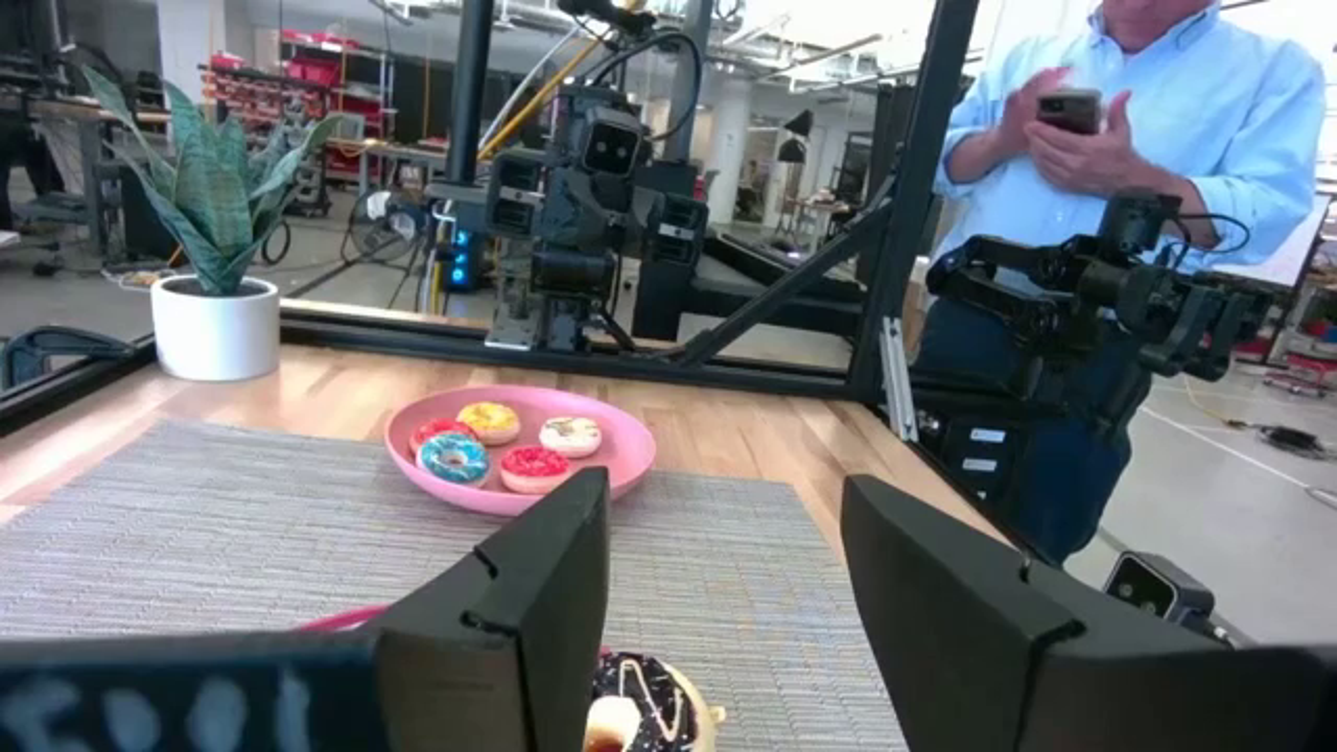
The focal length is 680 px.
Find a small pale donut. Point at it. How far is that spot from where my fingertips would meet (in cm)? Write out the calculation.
Where the fingertips would meet: at (737, 502), depth ~ 11.0 cm
Small pale donut: at (573, 437), depth ~ 54.0 cm
Forward = object depth - fingertip depth = 54.0 - 11.0 = 43.0 cm
Right of the fingertips ~ -9.1 cm
Down from the fingertips ~ 2.4 cm
Total distance = sqrt(forward**2 + right**2 + down**2) = sqrt(43.0**2 + (-9.1)**2 + 2.4**2) = 44.0 cm
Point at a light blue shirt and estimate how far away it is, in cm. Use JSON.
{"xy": [1227, 84], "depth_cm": 78.5}
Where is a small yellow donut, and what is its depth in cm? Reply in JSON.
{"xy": [494, 420], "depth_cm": 54.7}
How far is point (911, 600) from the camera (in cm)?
7.9
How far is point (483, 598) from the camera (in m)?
0.067
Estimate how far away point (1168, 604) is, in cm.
39.7
